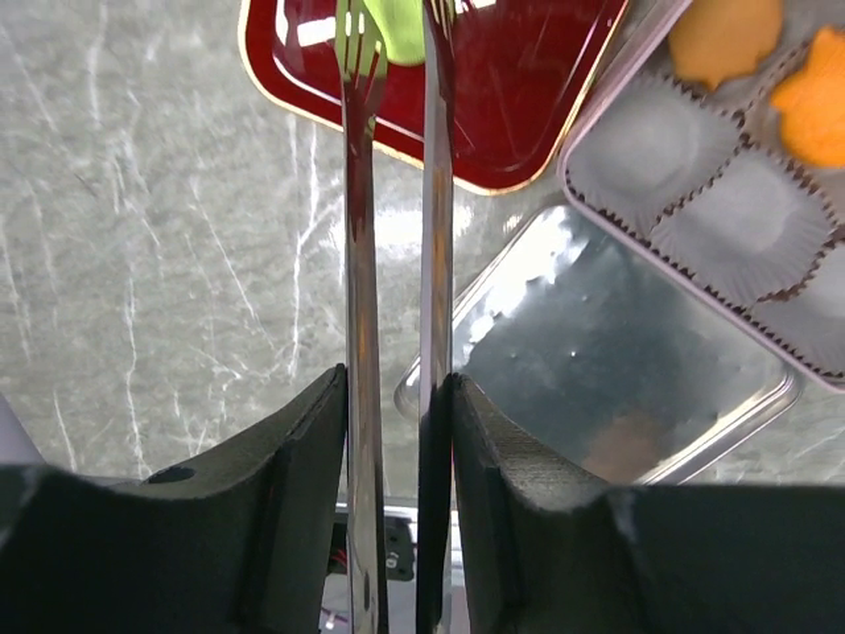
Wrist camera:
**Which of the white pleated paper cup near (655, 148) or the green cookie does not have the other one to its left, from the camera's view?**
the green cookie

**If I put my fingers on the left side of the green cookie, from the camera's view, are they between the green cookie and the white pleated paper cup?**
no

